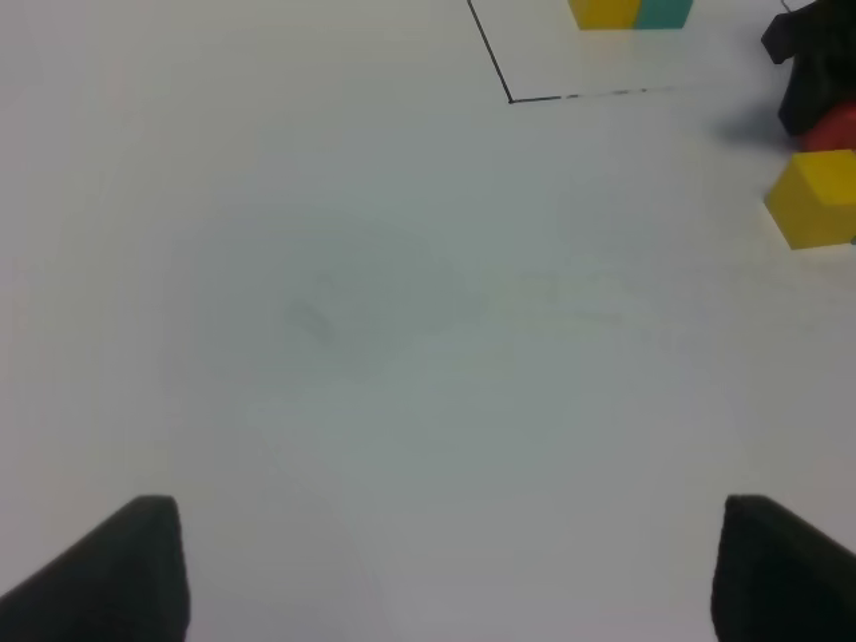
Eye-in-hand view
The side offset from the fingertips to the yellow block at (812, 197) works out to 20 cm to the right.
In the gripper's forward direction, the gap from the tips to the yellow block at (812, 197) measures 33 cm.
